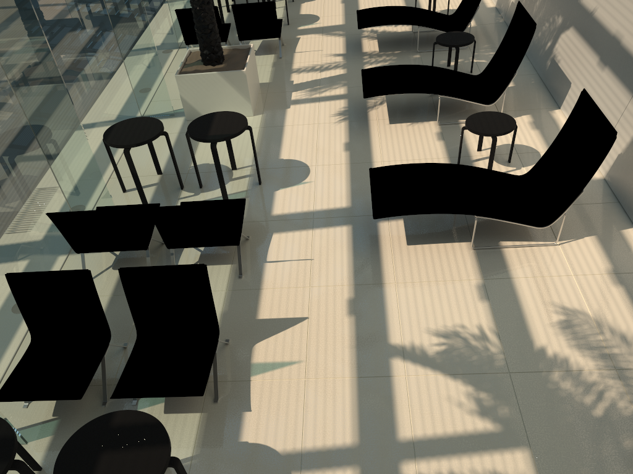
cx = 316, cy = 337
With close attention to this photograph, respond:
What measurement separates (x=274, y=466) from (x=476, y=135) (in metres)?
5.23

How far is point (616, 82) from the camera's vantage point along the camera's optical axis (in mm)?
6033

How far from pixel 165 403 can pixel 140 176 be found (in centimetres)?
378

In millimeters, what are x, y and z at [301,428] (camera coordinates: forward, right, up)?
(4120, -111, -696)

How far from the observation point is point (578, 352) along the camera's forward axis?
440 cm

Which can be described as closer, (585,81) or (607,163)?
(607,163)

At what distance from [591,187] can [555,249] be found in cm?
124

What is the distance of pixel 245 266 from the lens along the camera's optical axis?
550 cm

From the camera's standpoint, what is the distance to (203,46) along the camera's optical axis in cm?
750

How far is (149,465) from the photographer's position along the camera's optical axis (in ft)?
10.2

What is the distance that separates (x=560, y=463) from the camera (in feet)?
12.3

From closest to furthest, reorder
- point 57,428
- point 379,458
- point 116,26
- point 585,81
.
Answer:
point 379,458 < point 57,428 < point 585,81 < point 116,26

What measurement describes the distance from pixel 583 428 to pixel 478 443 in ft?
2.54

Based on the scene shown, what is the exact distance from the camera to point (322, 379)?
442 centimetres

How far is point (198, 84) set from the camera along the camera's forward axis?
24.7 ft

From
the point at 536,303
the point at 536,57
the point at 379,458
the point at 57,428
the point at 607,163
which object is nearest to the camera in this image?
the point at 379,458

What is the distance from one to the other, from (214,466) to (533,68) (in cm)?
773

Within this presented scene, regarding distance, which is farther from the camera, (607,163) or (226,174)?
(226,174)

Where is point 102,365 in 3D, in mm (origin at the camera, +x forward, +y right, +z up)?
(4429, -1755, -230)

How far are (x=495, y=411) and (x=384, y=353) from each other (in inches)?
39.9

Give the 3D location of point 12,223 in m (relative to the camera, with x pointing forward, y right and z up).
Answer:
(4.93, -2.79, 1.04)

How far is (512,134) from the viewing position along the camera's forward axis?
22.6 feet

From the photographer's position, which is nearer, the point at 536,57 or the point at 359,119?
the point at 359,119
